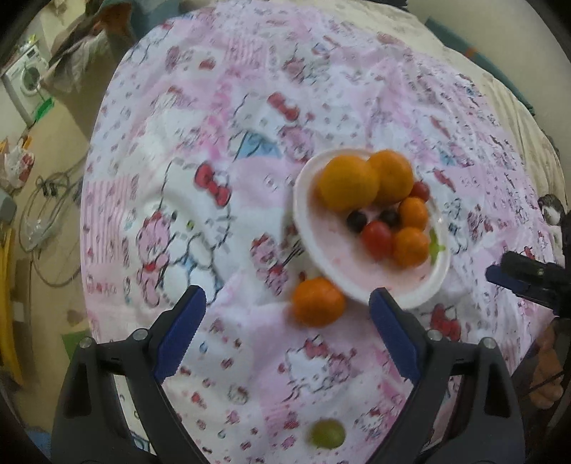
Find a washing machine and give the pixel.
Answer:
(25, 78)

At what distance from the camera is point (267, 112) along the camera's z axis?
255mm

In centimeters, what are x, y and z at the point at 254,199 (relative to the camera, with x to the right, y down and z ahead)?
(-3.0, -2.8, 20.6)

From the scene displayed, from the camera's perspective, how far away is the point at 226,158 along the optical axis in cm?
21.8

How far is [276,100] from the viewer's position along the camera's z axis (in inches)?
10.53

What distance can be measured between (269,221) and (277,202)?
0.067 ft

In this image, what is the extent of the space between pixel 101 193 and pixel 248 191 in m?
0.187

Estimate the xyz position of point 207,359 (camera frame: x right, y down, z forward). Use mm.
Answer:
(-62, 102, 143)

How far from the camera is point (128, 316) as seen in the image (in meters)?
0.152

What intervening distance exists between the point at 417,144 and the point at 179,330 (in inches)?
14.92

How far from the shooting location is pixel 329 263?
0.596 feet

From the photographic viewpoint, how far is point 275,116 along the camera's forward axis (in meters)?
0.256

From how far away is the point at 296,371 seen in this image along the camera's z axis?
6.31 inches

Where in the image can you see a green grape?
(327,433)

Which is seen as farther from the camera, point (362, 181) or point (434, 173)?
point (434, 173)

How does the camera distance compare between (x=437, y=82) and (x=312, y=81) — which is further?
(x=437, y=82)

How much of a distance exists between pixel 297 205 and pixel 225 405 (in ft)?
0.609

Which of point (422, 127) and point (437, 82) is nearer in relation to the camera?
point (422, 127)

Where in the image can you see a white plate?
(331,264)

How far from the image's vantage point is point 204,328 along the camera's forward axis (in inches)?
5.94
